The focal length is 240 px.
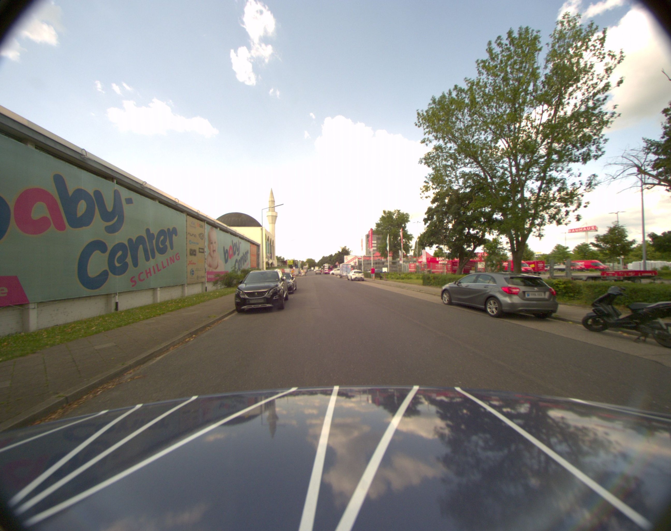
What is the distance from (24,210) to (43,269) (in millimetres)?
2258

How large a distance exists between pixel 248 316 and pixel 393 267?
68773 millimetres

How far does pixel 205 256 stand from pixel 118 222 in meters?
11.0

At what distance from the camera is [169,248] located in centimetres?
1777

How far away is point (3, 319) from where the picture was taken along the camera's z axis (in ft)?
27.4

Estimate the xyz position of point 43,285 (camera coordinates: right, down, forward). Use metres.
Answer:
(-11.63, 0.69, 9.35)

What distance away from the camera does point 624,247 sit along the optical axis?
2576 centimetres

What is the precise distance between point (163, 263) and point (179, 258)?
222cm

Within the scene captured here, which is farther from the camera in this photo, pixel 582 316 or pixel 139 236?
pixel 139 236

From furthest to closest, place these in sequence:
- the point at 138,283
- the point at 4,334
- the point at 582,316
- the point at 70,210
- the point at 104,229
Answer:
the point at 138,283 → the point at 104,229 → the point at 70,210 → the point at 4,334 → the point at 582,316

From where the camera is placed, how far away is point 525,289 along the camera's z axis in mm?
6904

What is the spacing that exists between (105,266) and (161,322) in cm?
785

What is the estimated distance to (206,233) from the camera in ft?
79.4

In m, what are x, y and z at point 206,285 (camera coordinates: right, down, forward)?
(-13.24, 1.78, 23.90)

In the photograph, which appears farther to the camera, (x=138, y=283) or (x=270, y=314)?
(x=138, y=283)

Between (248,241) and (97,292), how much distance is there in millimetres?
31106

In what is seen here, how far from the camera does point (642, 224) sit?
28.1 metres

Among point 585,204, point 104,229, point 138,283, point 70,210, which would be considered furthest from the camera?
point 585,204

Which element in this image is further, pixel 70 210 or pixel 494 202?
pixel 494 202

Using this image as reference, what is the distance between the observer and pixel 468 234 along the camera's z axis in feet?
97.5

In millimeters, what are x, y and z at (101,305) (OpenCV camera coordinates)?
(-12268, 1958, 12305)

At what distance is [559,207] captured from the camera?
1727 centimetres

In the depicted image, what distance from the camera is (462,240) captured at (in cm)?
2507
